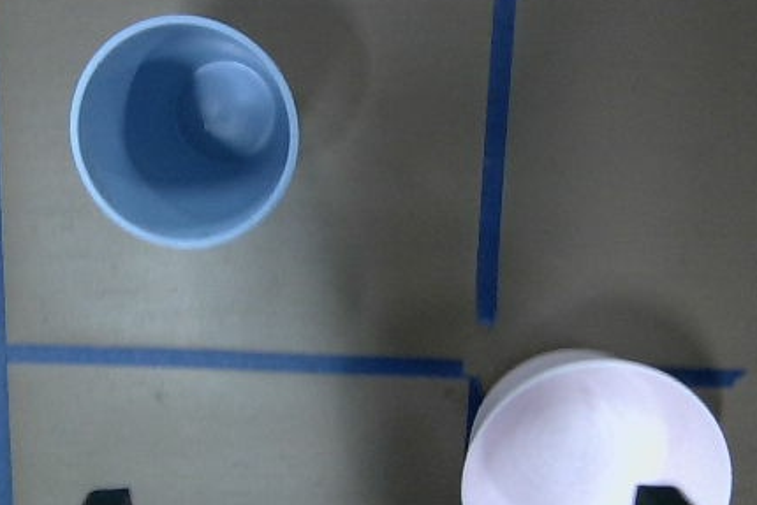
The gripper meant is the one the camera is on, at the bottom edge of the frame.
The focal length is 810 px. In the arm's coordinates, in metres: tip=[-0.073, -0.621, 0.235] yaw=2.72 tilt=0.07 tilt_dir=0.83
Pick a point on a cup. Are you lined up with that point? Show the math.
Cup: pixel (578, 426)
Where the gripper would land: (360, 237)
Gap right in the image: about 0.106 m
Gap up in the image: about -0.095 m
Image right, in the arm's axes = (cos(yaw), sin(yaw)) = (cos(2.72), sin(2.72)) = (-0.912, 0.409)
Image up, in the arm's axes = (-sin(yaw), cos(yaw)) = (-0.409, -0.912)
Move = gap right * image right + gap up * image up = 0.106 * (-0.912, 0.409) + (-0.095) * (-0.409, -0.912) = (-0.058, 0.130) m
Goal = tip + move = (-0.073, -0.621) + (-0.058, 0.130) = (-0.131, -0.491) m
Length of the move = sqrt((-0.058)^2 + 0.130^2) = 0.142 m
Lined up (within 0.02 m)? 0.142 >= 0.02, so no
